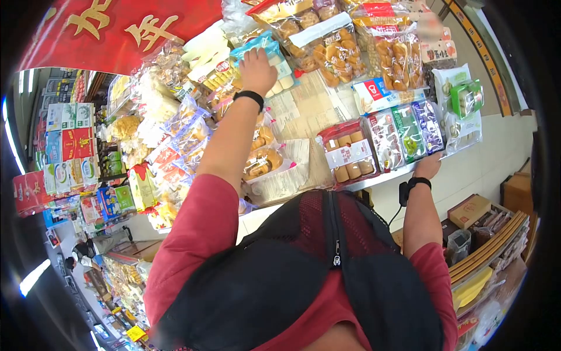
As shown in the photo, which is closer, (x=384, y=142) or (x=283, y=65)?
(x=384, y=142)

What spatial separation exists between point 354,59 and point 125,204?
7.265ft

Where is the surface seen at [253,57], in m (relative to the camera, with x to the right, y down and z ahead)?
(-0.044, -0.300, 0.398)

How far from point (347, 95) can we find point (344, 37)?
0.19 meters

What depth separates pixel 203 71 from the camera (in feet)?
1.65

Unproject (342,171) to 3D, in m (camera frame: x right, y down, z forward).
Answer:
(0.203, -0.002, 0.479)

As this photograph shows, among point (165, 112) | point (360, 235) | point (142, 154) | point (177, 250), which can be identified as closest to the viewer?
point (177, 250)

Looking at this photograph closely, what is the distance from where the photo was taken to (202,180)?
0.27 m

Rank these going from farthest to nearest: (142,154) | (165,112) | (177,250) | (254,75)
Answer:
(142,154)
(165,112)
(254,75)
(177,250)

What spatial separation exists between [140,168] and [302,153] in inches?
27.97

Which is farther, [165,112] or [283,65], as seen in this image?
[165,112]

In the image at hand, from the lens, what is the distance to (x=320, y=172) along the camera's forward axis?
570 millimetres

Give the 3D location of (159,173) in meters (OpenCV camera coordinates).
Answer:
(-0.477, 0.003, 0.667)

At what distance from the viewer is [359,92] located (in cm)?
43.9

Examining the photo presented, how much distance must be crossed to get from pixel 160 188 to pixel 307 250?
69.8cm

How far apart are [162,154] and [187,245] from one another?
1.897 ft

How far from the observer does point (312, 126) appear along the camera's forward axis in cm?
55.5

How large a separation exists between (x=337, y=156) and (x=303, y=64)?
0.30 meters

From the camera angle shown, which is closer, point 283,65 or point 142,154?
point 283,65

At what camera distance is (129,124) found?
0.62 metres

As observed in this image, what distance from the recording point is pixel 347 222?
0.26 meters

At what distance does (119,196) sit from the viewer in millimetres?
1399

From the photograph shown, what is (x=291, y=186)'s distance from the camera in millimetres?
609
